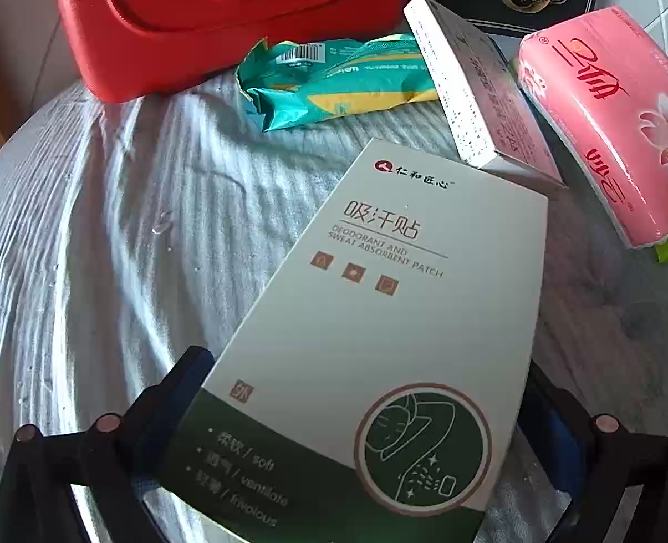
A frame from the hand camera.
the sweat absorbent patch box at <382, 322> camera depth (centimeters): 8.5
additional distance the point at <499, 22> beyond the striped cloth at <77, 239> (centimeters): 14.9
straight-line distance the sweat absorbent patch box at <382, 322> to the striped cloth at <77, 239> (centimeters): 17.2
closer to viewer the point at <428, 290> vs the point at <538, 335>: point at <428, 290>
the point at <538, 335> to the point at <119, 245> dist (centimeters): 19.4
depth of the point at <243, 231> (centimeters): 14.9
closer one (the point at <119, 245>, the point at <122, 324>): point at <122, 324>
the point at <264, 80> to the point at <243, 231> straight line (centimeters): 10.0
